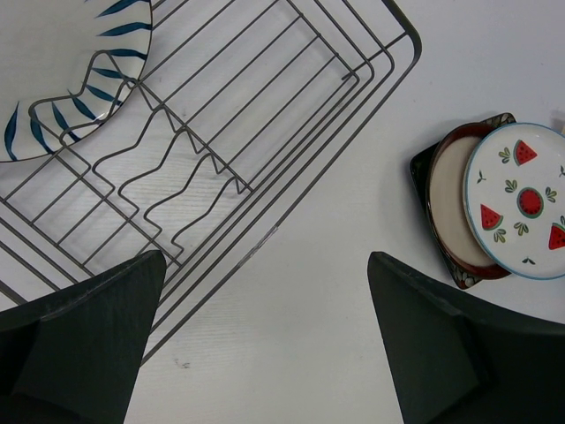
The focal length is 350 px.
In camera coordinates, the surface at x=315, y=203 has a depth of 41.8 cm.
In this image, the depth of the surface at x=440, y=238 is roughly 41.2 cm.
Between the surface at x=434, y=200 and the surface at x=138, y=141, the one closer to the camera is the surface at x=138, y=141.
